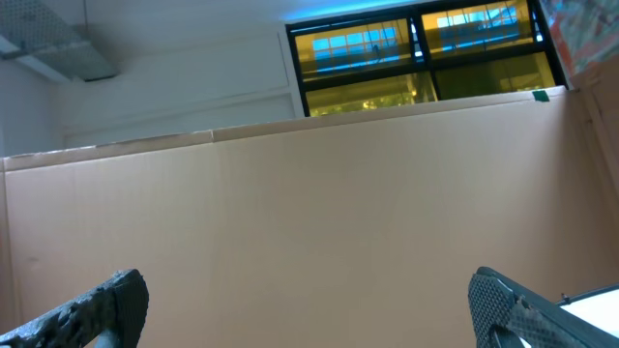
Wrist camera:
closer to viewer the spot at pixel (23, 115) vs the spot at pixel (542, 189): spot at pixel (542, 189)
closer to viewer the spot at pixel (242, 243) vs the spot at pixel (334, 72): spot at pixel (242, 243)
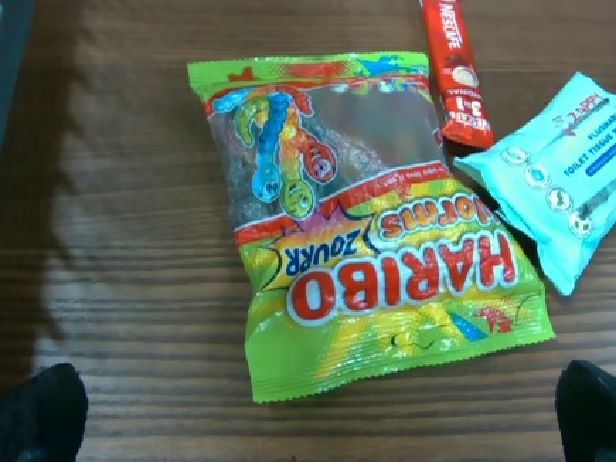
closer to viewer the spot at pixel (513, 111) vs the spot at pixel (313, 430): spot at pixel (313, 430)
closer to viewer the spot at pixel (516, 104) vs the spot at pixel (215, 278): spot at pixel (215, 278)
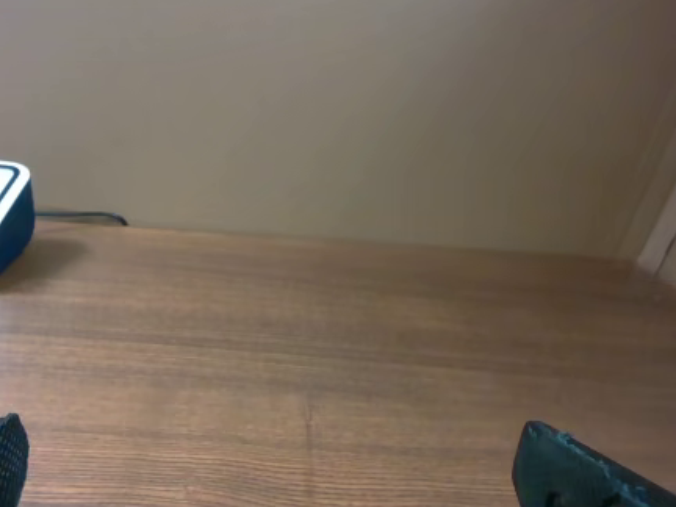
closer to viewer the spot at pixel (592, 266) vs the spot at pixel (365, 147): spot at pixel (365, 147)
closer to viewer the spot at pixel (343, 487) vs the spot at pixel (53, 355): spot at pixel (343, 487)
